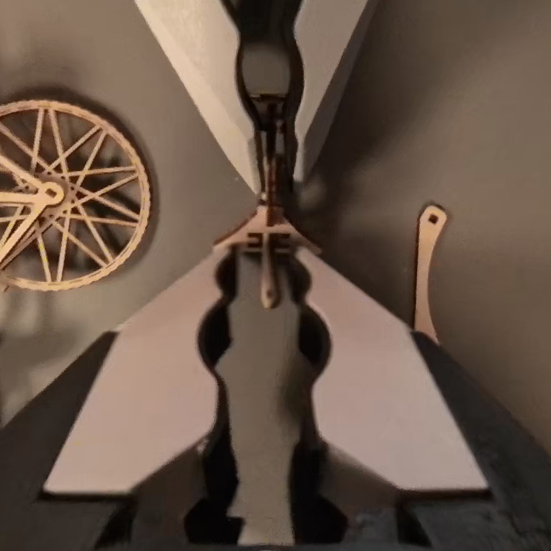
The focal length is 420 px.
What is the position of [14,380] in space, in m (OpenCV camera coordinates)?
(-0.097, 0.039, 0.152)

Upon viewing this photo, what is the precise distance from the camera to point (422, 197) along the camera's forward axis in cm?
16.4

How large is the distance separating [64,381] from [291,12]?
10.7 centimetres

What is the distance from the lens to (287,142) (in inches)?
5.14

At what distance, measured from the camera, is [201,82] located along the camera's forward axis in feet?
0.389

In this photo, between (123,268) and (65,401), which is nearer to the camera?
(65,401)

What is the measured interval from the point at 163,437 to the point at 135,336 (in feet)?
0.095

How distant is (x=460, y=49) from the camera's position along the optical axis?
0.168 metres

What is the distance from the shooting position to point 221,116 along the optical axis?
4.90 inches

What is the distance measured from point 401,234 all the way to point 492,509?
11.5 centimetres

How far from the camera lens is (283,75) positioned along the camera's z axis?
6.47 inches

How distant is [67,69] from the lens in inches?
6.32

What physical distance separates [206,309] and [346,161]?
3.63 inches

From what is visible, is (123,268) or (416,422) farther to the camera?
(123,268)

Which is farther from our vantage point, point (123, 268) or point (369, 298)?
point (123, 268)

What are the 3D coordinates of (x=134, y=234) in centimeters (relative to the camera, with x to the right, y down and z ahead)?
(-5.2, -1.4, 15.3)

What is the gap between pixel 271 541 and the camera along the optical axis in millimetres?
152
